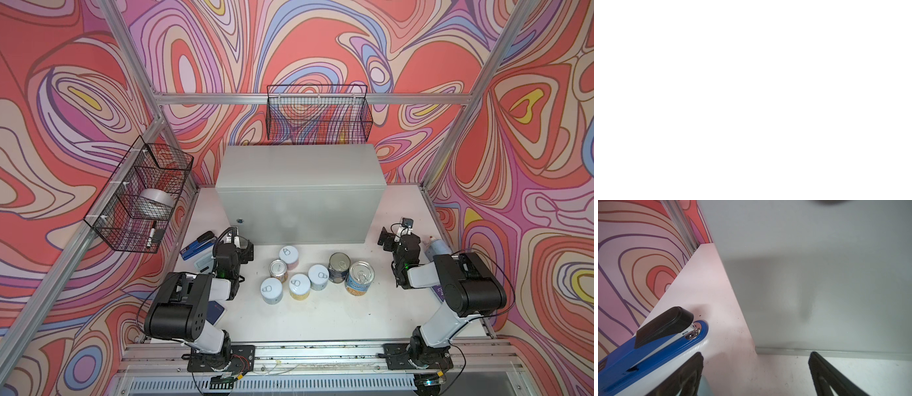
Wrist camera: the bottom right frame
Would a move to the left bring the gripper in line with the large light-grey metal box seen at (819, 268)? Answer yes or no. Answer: no
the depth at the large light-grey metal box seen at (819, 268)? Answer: 0.054 metres
